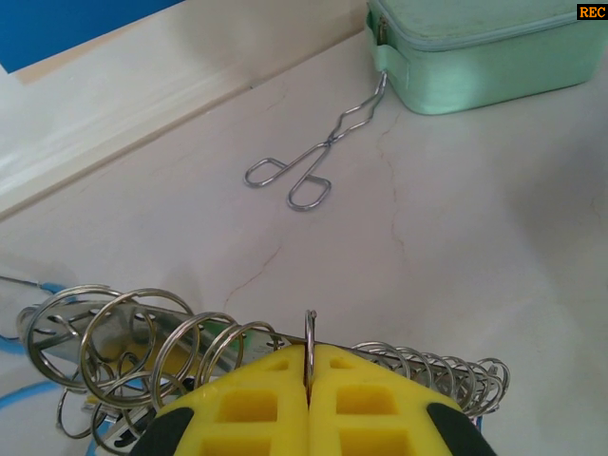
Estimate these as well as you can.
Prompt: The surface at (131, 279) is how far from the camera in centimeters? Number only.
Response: 35.1

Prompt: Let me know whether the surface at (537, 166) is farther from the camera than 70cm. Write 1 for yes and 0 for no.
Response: 0

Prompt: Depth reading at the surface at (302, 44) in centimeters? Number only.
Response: 61.3

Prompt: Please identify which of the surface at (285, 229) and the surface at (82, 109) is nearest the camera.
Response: surface at (285, 229)

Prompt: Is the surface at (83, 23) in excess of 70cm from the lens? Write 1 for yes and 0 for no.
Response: 0

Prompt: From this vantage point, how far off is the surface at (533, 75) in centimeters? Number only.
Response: 40.1

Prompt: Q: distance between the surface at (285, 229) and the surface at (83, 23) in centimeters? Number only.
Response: 34.1

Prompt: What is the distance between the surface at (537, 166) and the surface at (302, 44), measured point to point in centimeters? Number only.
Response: 42.2

